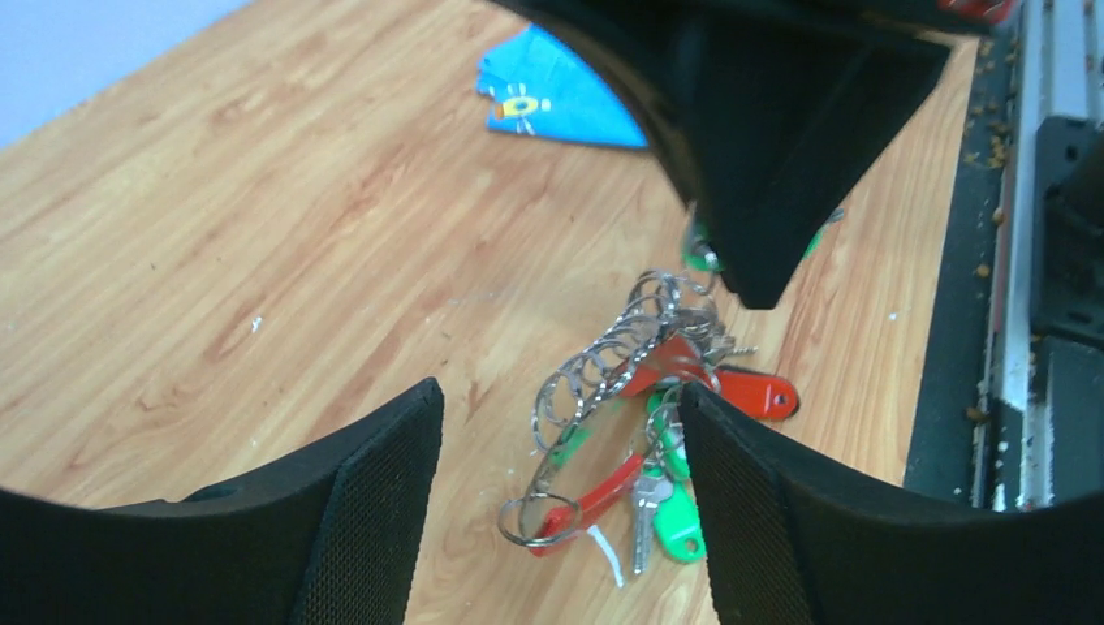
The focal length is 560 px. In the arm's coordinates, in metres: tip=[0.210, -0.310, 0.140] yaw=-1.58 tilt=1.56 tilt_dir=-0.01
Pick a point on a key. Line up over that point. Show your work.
Key: pixel (654, 488)
Spot straight below the gripper: (590, 545)
Offset right in the picture ≈ 0.030 m
Offset up in the picture ≈ 0.022 m
Picture right, in the arm's axes = (cos(yaw), sin(yaw)) = (cos(-1.58), sin(-1.58)) = (-0.009, -1.000)
Picture up, in the arm's axes = (-sin(yaw), cos(yaw)) = (1.000, -0.009)
Move = offset right × picture right + offset up × picture up = 0.030 × (-0.009, -1.000) + 0.022 × (1.000, -0.009) = (0.022, -0.030) m
Target = tip + move = (0.210, -0.310) + (0.022, -0.030) = (0.232, -0.340) m
Length of the move = √(0.022² + (-0.030)²) = 0.037 m
Lined up already (within 0.02 m)? 0.037 ≥ 0.02, so no
